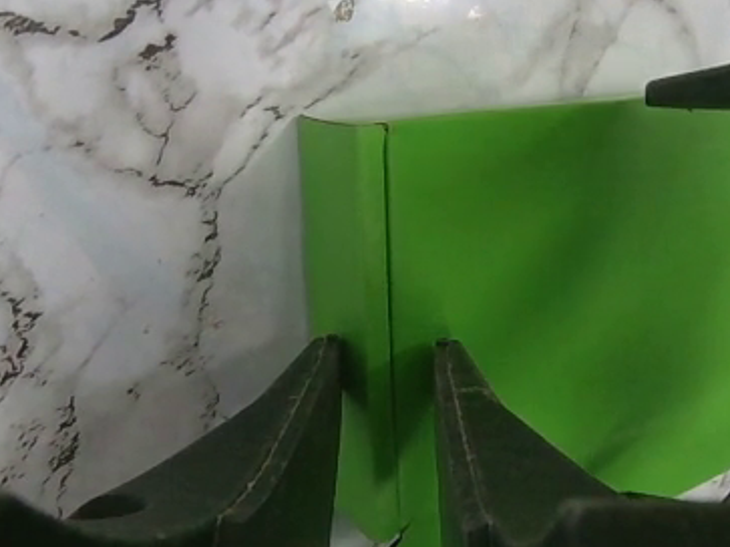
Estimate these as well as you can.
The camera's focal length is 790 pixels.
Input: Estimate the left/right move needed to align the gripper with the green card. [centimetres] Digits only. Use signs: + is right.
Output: +4.1
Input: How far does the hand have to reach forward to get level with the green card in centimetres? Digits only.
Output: 2.7
